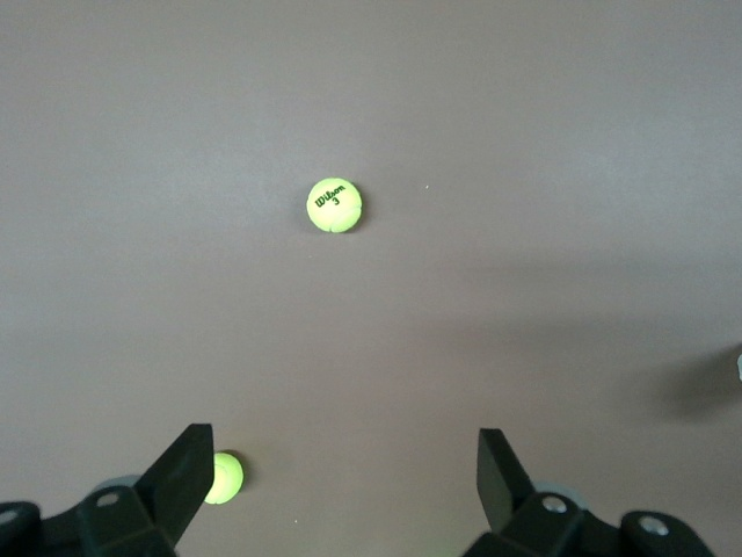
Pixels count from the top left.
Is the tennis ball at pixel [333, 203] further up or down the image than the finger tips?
up
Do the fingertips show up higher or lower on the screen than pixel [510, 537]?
higher
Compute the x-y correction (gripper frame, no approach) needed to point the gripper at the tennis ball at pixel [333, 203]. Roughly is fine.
left by 4 centimeters, up by 12 centimeters
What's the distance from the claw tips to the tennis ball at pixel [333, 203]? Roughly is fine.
41 centimeters
